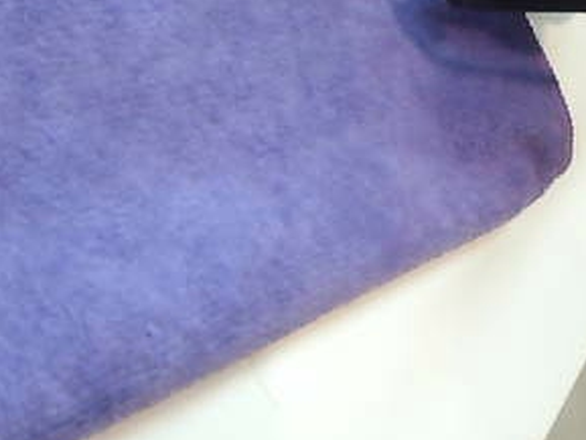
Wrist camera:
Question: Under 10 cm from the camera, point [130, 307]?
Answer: No

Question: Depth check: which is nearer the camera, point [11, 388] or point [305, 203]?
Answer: That's point [11, 388].

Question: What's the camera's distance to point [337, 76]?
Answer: It's 26.4 cm away.

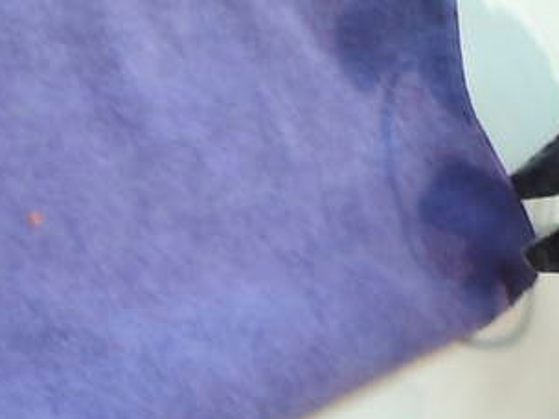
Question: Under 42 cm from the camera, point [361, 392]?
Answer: Yes

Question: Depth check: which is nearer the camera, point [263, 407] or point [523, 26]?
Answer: That's point [263, 407].

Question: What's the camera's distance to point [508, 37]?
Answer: It's 43.6 cm away.

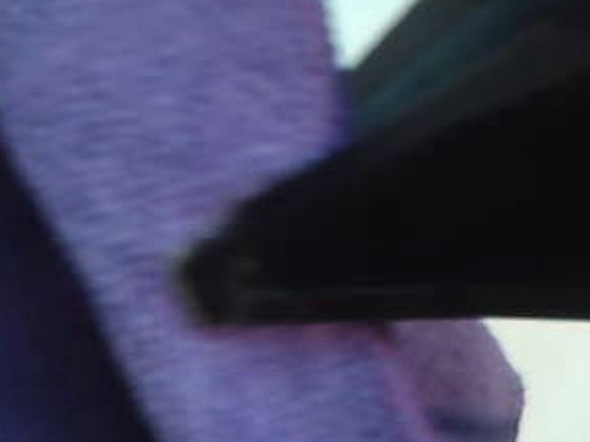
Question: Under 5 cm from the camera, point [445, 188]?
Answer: No

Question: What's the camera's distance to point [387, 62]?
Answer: It's 13.1 cm away.

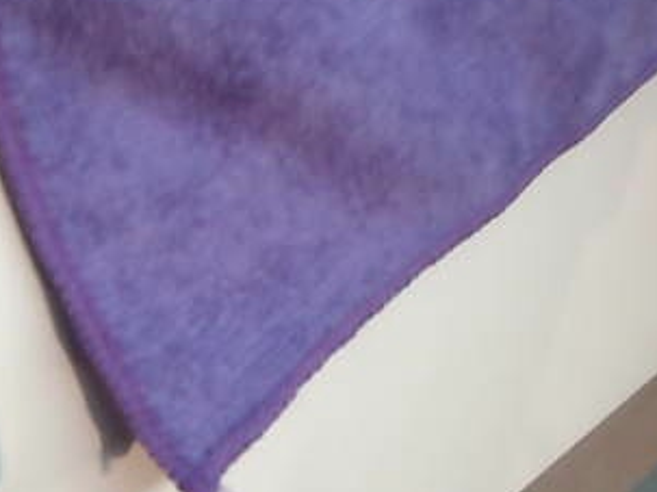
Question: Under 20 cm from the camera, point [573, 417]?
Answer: No

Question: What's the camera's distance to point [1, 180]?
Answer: It's 13.4 cm away.

